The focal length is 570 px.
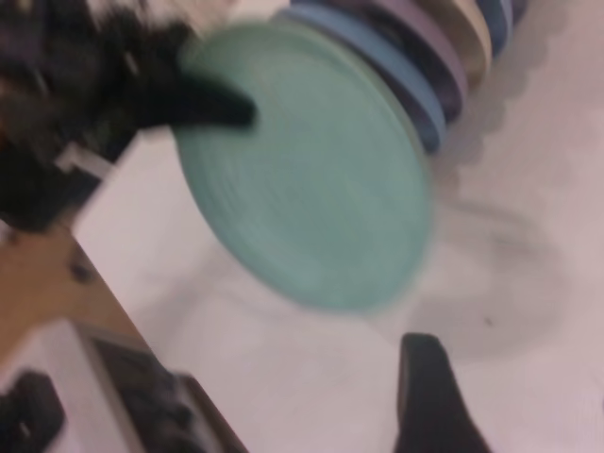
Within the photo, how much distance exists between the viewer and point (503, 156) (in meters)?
0.526

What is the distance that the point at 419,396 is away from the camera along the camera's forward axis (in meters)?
0.097

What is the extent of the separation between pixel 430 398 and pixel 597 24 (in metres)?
0.534

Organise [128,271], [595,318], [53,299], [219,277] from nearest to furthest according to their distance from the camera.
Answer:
[595,318], [219,277], [128,271], [53,299]

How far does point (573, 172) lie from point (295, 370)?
0.313m

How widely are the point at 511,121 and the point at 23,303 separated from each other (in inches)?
91.38

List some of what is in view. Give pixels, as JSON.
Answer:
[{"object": "green plate", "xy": [311, 170]}]

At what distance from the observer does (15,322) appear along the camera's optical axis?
2367 millimetres

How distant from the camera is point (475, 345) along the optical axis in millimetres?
478

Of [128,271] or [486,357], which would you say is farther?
[128,271]

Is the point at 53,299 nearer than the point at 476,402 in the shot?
No

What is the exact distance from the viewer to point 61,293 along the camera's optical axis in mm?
2253

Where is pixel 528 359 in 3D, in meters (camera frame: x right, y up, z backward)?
(0.180, -0.099, -0.449)

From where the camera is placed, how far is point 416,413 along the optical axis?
9.2cm

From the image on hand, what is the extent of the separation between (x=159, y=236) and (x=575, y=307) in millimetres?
544

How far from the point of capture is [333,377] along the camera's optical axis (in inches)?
21.59

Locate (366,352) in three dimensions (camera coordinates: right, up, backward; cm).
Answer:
(6.5, -11.3, -53.7)

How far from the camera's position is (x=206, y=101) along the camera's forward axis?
36.6 centimetres
